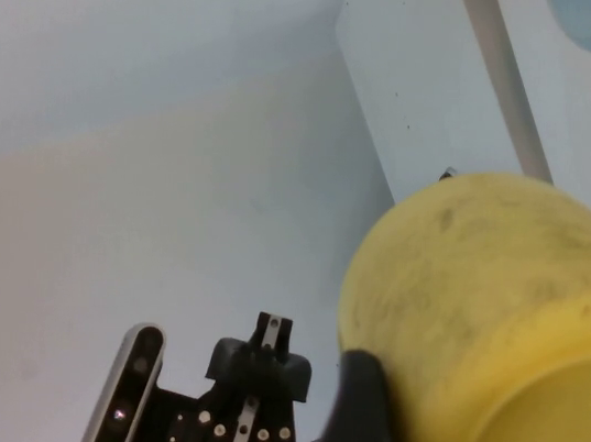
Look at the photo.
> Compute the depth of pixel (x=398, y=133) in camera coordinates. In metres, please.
1.024 metres
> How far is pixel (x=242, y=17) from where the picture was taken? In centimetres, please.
96.3 centimetres
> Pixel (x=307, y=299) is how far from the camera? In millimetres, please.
1185 millimetres
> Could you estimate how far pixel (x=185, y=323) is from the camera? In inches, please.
44.8 inches
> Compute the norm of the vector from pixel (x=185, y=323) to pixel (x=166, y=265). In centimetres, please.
10.4 centimetres
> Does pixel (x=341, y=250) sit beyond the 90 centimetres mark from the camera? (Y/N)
Y
